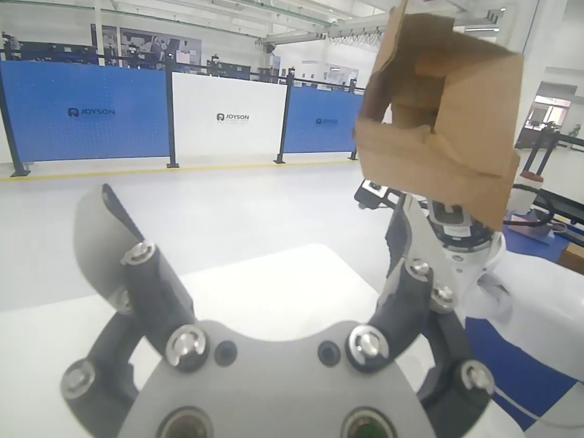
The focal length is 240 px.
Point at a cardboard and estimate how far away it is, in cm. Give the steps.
Position in the image: (452, 88)
Opposite edges: (421, 195), (472, 37)
Size in pixels = sqrt((472 - 421)^2 + (195 - 37)^2) = 166 px
Actual size: about 9.2 cm
Distance from the camera = focal length * actual size / size in pixels = 240 * 9.2 / 166 = 13.3 cm
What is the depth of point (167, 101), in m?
2.644
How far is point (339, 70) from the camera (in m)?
6.356
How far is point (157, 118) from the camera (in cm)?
267.6
